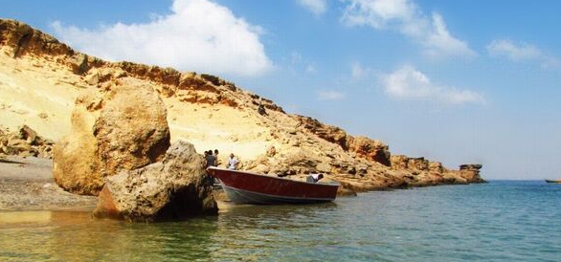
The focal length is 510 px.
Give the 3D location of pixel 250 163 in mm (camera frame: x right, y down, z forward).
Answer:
(-1951, 2132, 32536)

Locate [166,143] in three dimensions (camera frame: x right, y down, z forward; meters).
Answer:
(-3.65, 0.41, 15.98)

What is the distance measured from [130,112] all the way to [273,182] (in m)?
6.80

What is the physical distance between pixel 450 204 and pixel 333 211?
1023 centimetres

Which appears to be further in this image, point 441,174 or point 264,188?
point 441,174

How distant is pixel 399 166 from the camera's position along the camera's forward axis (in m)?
68.0

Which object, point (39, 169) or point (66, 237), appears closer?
point (66, 237)

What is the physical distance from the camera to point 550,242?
1204 cm

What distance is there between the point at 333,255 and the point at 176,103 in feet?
130

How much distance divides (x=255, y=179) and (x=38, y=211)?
27.7ft

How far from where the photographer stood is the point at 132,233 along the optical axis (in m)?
10.1

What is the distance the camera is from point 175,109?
151 feet

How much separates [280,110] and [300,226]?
46.3 m

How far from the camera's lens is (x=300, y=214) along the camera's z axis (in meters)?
16.7

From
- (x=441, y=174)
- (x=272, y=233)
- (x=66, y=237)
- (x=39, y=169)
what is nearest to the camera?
(x=66, y=237)

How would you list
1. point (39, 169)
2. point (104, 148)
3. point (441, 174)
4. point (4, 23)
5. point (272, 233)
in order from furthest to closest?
point (441, 174)
point (4, 23)
point (39, 169)
point (104, 148)
point (272, 233)

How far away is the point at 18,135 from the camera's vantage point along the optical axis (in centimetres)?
2597

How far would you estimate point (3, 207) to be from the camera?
12.4 meters

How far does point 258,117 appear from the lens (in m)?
47.0

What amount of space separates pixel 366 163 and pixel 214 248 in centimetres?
4432

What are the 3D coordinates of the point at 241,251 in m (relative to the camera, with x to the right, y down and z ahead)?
(-0.69, 2.14, 8.87)

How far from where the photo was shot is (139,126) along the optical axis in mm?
15216

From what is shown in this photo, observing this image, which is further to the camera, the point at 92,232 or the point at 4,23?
the point at 4,23
